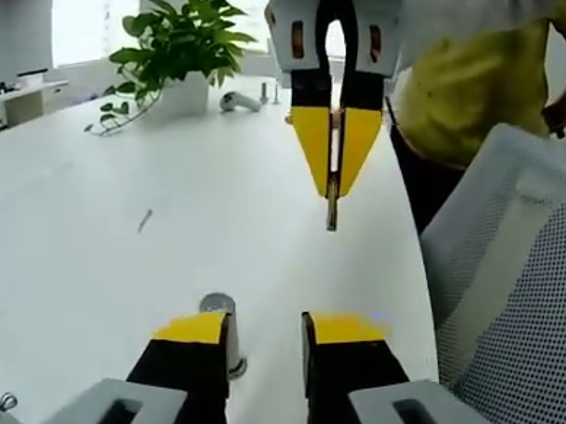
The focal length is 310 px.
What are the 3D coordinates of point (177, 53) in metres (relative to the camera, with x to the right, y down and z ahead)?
(-0.263, -0.395, 0.666)

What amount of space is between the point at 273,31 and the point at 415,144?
582mm

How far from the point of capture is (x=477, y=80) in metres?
0.454

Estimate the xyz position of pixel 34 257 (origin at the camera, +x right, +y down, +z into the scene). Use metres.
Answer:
(-0.259, 0.057, 0.245)

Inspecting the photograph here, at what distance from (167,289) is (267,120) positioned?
2.068 feet

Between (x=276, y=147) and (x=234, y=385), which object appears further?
(x=276, y=147)

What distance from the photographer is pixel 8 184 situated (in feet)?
1.233

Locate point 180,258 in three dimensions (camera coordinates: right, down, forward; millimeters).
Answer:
(-96, 46, 279)

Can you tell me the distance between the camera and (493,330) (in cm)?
19.3

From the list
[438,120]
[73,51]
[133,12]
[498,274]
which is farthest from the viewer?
[73,51]

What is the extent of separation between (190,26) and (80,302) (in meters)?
0.735

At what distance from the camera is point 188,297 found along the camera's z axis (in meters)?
0.237

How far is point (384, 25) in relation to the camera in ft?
0.479

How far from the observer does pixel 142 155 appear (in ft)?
1.695

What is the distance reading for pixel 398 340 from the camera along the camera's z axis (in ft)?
0.679

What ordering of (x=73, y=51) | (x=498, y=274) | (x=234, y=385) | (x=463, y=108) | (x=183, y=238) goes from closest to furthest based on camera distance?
(x=234, y=385), (x=498, y=274), (x=183, y=238), (x=463, y=108), (x=73, y=51)

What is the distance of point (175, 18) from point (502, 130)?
801mm

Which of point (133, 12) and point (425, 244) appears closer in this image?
point (425, 244)

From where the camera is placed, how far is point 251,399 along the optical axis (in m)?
0.164

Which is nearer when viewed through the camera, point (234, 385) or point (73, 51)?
point (234, 385)

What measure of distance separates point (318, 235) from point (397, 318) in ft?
0.428

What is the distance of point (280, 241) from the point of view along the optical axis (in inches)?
12.44

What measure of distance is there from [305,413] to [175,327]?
0.118m
